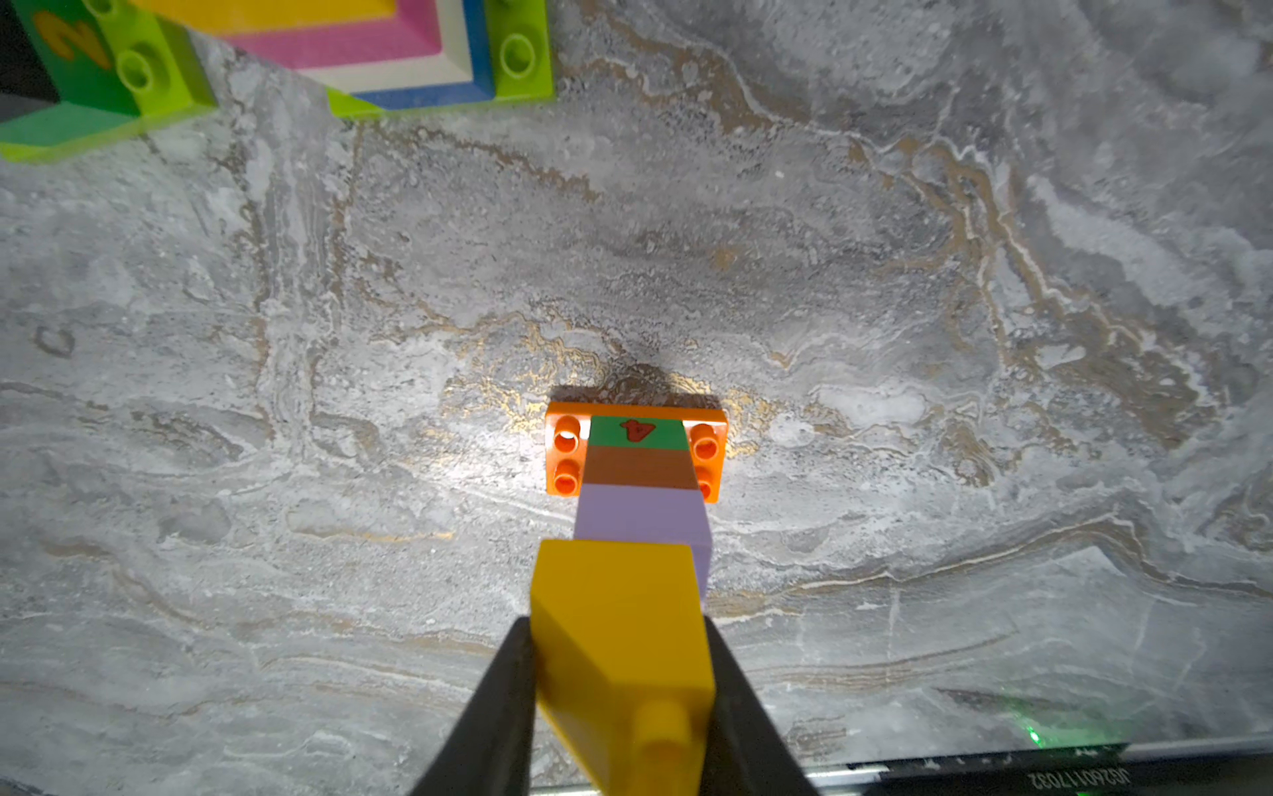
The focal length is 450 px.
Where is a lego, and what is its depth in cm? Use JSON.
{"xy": [643, 512], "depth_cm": 10.7}
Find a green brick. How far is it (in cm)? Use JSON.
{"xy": [612, 435], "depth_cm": 14.0}
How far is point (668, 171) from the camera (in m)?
0.138
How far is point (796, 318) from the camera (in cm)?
15.2
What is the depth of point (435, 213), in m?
0.143
